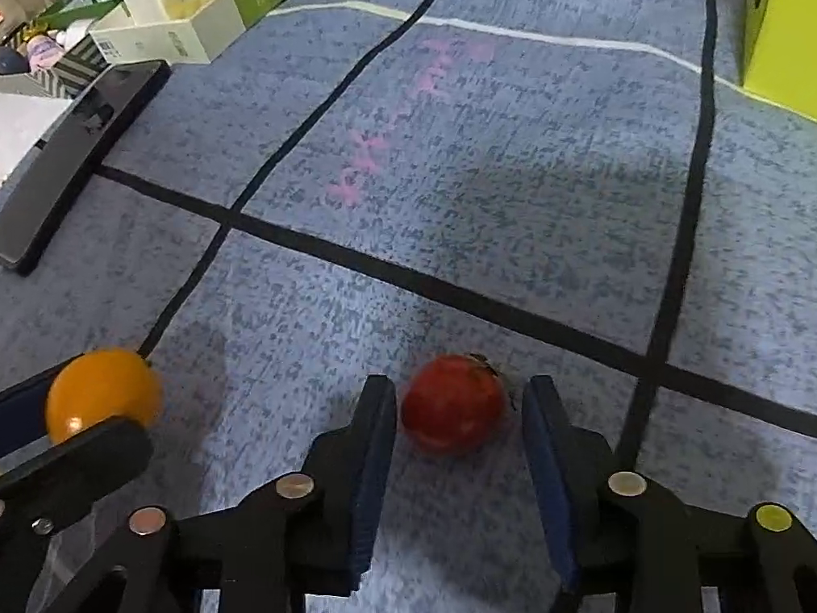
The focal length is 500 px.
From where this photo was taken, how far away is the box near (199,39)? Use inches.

Depth: 9.8 inches.

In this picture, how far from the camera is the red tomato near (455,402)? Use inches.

Close to 4.7 inches.

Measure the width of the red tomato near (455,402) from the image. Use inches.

I'd say 1.1 inches.

